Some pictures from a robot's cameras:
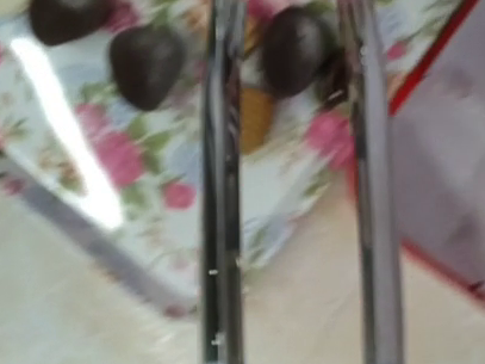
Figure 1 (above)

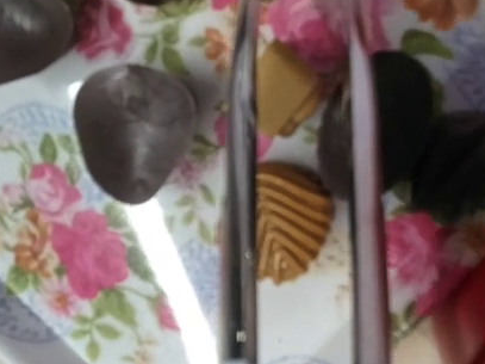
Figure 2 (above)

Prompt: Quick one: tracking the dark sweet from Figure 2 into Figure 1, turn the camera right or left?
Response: right

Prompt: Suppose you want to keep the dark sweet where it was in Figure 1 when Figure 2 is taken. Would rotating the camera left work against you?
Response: no

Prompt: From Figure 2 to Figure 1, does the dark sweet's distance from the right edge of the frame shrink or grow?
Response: shrink

